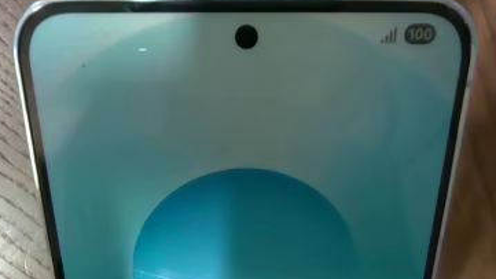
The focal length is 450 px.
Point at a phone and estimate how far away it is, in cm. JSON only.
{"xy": [246, 117], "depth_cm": 6.8}
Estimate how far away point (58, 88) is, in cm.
6.7
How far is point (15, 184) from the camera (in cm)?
17.3
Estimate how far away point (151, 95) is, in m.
0.07
